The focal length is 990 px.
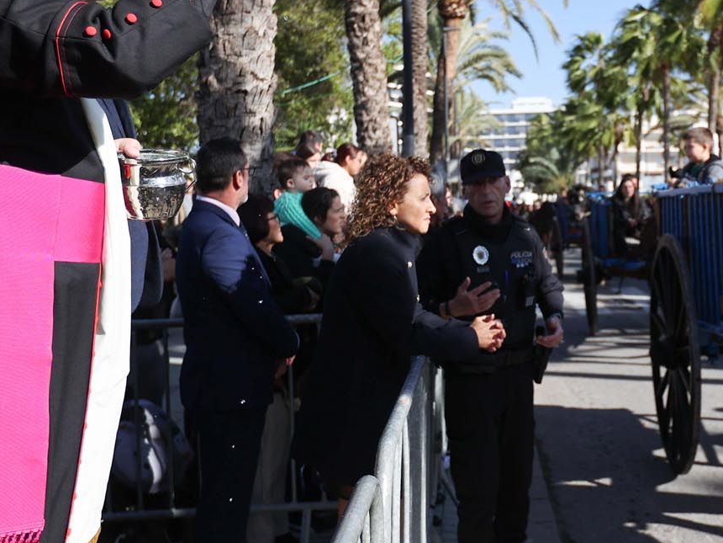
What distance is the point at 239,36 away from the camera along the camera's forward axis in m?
6.14

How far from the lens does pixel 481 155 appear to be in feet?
14.1

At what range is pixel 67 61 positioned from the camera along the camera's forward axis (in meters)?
1.61

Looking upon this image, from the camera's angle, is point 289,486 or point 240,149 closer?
point 240,149

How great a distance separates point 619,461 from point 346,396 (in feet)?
11.1

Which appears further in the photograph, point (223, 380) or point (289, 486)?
point (289, 486)

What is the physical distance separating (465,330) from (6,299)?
2.48 metres

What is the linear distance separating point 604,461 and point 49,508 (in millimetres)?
5630

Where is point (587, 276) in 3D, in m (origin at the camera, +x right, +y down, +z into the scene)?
(3.06, 0.08, 13.17)

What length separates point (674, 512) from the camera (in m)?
5.61

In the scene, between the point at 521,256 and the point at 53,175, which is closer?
the point at 53,175

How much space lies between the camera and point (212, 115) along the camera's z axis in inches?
247

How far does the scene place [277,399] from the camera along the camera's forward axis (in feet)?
18.3

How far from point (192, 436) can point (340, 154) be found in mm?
4568

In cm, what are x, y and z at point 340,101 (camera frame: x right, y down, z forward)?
(-58, -515, 3043)

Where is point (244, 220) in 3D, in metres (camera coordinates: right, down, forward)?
(-0.71, -0.32, 6.46)

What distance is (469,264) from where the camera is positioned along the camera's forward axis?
437 centimetres

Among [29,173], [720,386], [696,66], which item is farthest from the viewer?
[696,66]

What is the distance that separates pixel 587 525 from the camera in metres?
5.59

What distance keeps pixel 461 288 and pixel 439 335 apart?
1.20 feet

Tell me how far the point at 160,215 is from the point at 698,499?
4.60 meters

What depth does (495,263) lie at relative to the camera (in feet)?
14.3

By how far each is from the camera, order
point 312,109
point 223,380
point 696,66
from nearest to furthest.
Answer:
point 223,380 → point 312,109 → point 696,66
